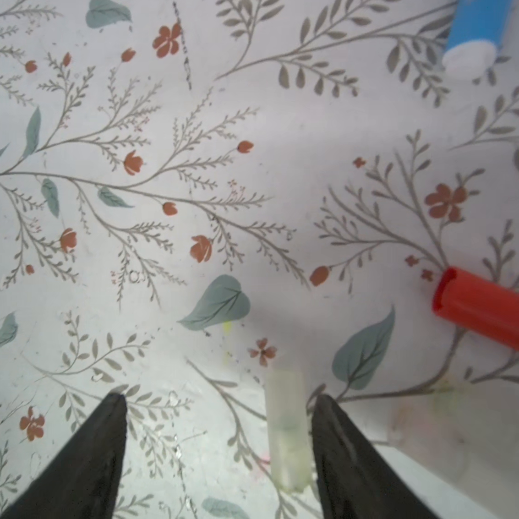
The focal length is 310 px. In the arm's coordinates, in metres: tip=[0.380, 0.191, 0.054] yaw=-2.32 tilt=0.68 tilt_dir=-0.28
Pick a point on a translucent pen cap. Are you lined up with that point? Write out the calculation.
Translucent pen cap: pixel (286, 426)
Spot straight below the gripper: (247, 375)
Error right in the image ~ 0.016 m
Error up in the image ~ -0.016 m
Image right, in the arm's axes = (cos(yaw), sin(yaw)) = (cos(-2.32), sin(-2.32)) = (-0.681, -0.732)
Image up, in the arm's axes = (-sin(yaw), cos(yaw)) = (0.732, -0.681)
Move = error right * image right + error up * image up = 0.016 * (-0.681, -0.732) + (-0.016) * (0.732, -0.681) = (-0.023, -0.001) m
New position = tip + move = (0.380, 0.191) + (-0.023, -0.001) = (0.357, 0.190) m
Distance to move = sqrt((-0.023)**2 + (-0.001)**2) = 0.023 m
Lined up (within 0.02 m)? 0.023 >= 0.02, so no
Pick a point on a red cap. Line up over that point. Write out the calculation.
Red cap: pixel (518, 321)
Spot straight below the gripper: (247, 375)
Error right in the image ~ 0.088 m
Error up in the image ~ 0.026 m
Image right, in the arm's axes = (cos(yaw), sin(yaw)) = (cos(-2.32), sin(-2.32)) = (-0.681, -0.732)
Image up, in the arm's axes = (-sin(yaw), cos(yaw)) = (0.732, -0.681)
Move = error right * image right + error up * image up = 0.088 * (-0.681, -0.732) + 0.026 * (0.732, -0.681) = (-0.041, -0.082) m
New position = tip + move = (0.380, 0.191) + (-0.041, -0.082) = (0.339, 0.109) m
Distance to move = sqrt((-0.041)**2 + (-0.082)**2) = 0.092 m
Lined up before moving (within 0.02 m)? 0.092 >= 0.02, so no
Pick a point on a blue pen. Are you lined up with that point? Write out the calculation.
Blue pen: pixel (480, 22)
Spot straight below the gripper: (247, 375)
Error right in the image ~ 0.086 m
Error up in the image ~ 0.116 m
Image right, in the arm's axes = (cos(yaw), sin(yaw)) = (cos(-2.32), sin(-2.32)) = (-0.681, -0.732)
Image up, in the arm's axes = (-sin(yaw), cos(yaw)) = (0.732, -0.681)
Move = error right * image right + error up * image up = 0.086 * (-0.681, -0.732) + 0.116 * (0.732, -0.681) = (0.026, -0.142) m
New position = tip + move = (0.380, 0.191) + (0.026, -0.142) = (0.406, 0.049) m
Distance to move = sqrt(0.026**2 + (-0.142)**2) = 0.144 m
Lined up (within 0.02 m)? 0.144 >= 0.02, so no
